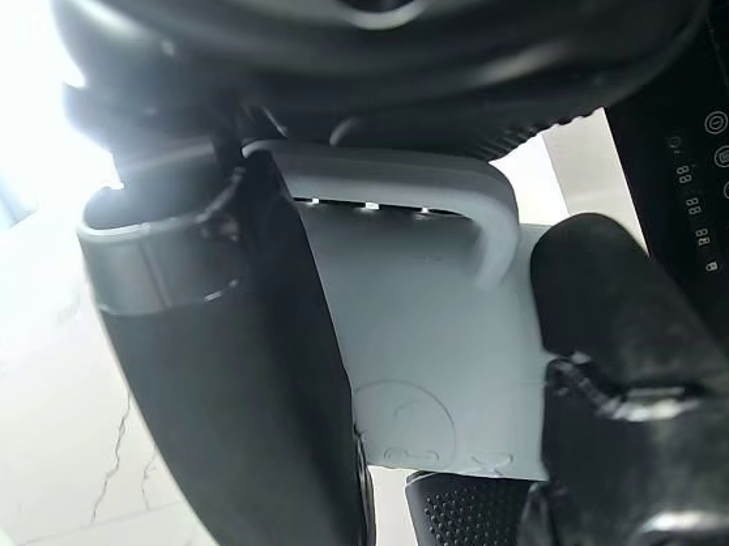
Input: The surface at (648, 355) and the surface at (528, 416): distance (centimeters)?
Output: 3 cm.
Input: Tell me if the surface at (528, 416) is beyond 4 cm from the camera. Write 1 for yes and 0 for no.
Output: 1
Input: How far back from the lens is the surface at (337, 397) (centimeters)?
Output: 7 cm.
Input: please estimate depth for the surface at (359, 391)
Use centimeters.
Output: 9 cm.
Input: How far into the scene is the surface at (175, 170), counting from the camera (centimeters)?
Output: 5 cm.
